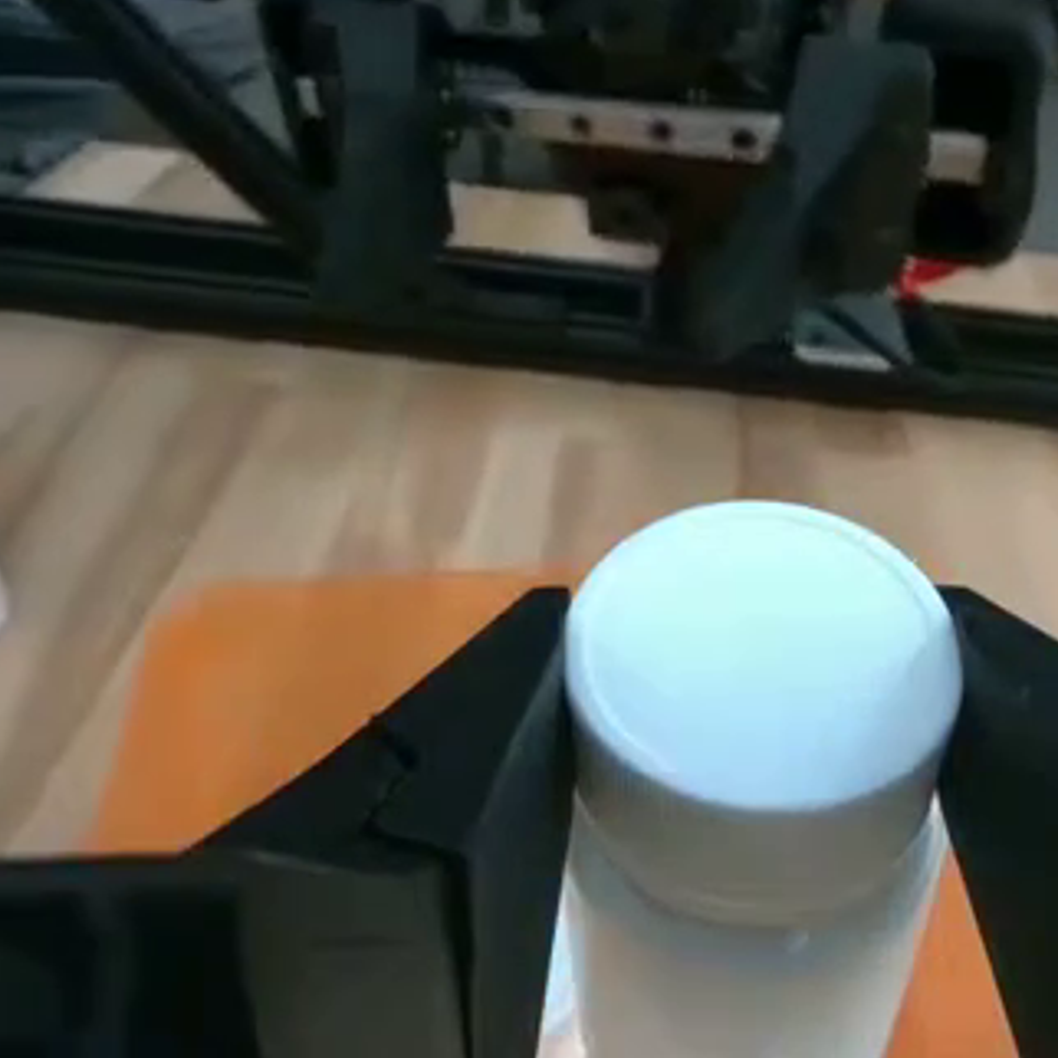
- What distance separates the white cap at 760,629 from the camera?
- It's about 10 cm away.
- To grasp the white cap at 760,629, what opening width is needed?
- Around 3 cm, I'd say.
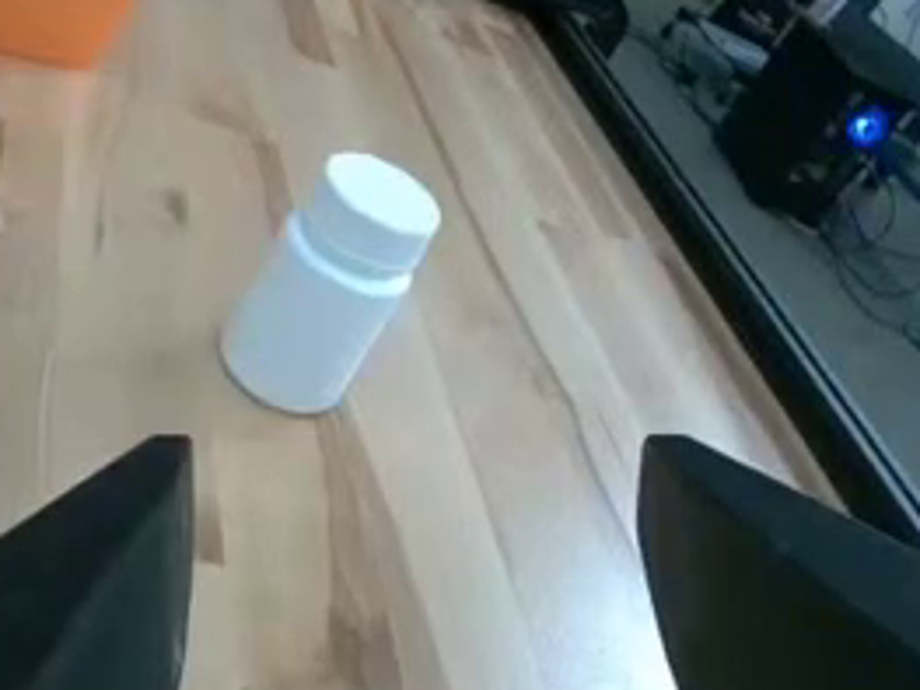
- What distance separates the white cap from the camera?
- It's about 30 cm away.
- To grasp the bottle at 316,309, what opening width is needed?
- Around 4 cm, I'd say.
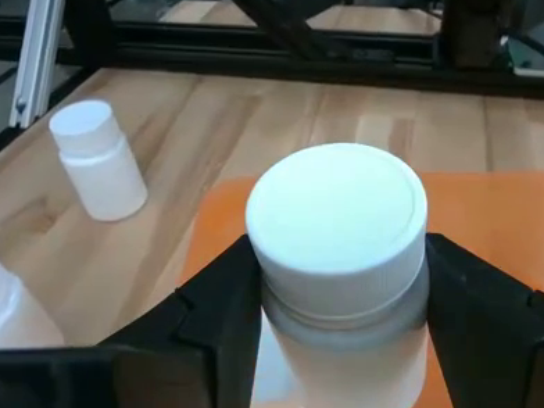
- What distance separates the white-capped bottle at 96,156 from the camera?
- It's about 26 cm away.
- To grasp the white-capped bottle at 96,156, what opening width is needed?
- Around 4 cm, I'd say.
